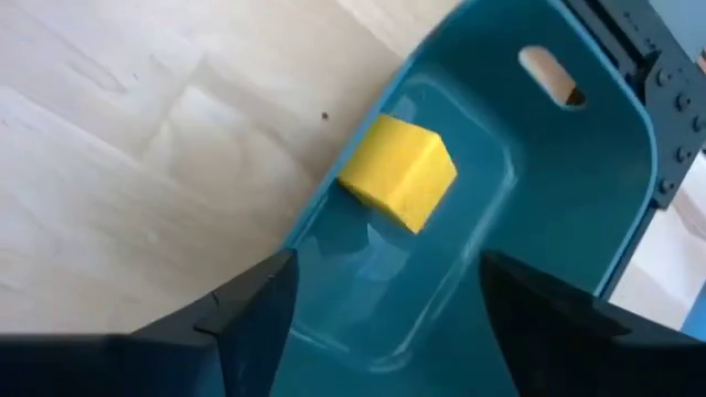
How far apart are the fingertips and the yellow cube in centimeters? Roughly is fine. Around 3 cm
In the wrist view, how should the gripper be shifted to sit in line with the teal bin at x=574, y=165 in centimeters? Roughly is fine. Right 8 cm; up 2 cm
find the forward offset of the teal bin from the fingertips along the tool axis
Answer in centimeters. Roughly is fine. Around 5 cm
